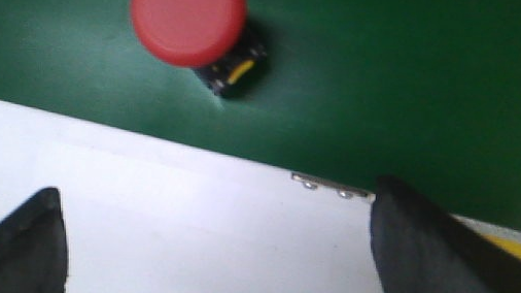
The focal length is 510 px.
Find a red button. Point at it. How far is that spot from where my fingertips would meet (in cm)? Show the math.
Where the fingertips would meet: at (226, 222), depth ≈ 11.7 cm
Red button: at (188, 6), depth ≈ 16.5 cm
Forward = object depth - fingertip depth = 16.5 - 11.7 = 4.8 cm
Right of the fingertips ≈ -1.1 cm
Down from the fingertips ≈ -5.7 cm
Straight-line distance = sqrt(forward^2 + right^2 + down^2) = sqrt(4.8^2 + (-1.1)^2 + (-5.7)^2) = 7.5 cm
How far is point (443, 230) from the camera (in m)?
0.088
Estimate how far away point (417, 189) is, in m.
0.216
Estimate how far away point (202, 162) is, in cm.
30.1
